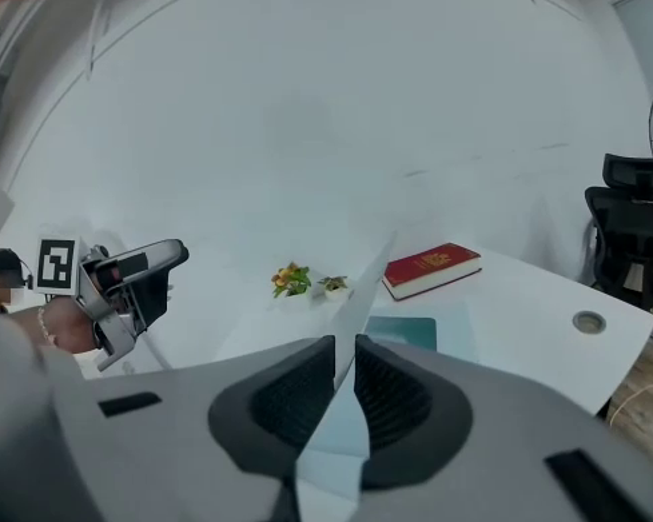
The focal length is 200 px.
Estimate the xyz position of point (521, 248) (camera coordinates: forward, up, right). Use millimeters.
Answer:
(630, 28, 822)

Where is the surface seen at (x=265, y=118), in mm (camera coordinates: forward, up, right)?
(516, 428, -198)

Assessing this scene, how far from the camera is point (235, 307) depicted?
696mm

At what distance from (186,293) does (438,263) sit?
860 millimetres

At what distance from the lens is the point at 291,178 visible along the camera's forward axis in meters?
0.573

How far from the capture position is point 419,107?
495 millimetres

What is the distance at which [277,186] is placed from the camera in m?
0.579

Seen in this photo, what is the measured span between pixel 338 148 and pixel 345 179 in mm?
97

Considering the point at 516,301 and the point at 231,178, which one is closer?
the point at 516,301

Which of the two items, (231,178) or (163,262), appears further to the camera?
(231,178)

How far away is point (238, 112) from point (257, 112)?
0.063 m

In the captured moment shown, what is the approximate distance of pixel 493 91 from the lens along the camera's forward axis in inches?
17.63

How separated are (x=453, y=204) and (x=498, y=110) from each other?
44.7cm

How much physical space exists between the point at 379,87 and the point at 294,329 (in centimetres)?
77.7

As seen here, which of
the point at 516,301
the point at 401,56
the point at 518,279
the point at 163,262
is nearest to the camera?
the point at 163,262

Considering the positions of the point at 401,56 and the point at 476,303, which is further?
the point at 401,56

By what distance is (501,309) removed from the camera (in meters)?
0.334

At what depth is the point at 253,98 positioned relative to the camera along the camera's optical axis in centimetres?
49.5

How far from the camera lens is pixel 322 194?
23.08 inches

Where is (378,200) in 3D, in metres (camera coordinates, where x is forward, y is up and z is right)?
(0.590, 0.186, 0.161)

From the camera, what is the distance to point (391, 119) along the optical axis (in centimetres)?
51.3

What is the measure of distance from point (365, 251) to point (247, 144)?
50.1cm

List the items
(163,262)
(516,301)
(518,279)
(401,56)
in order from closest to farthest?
1. (163,262)
2. (516,301)
3. (518,279)
4. (401,56)
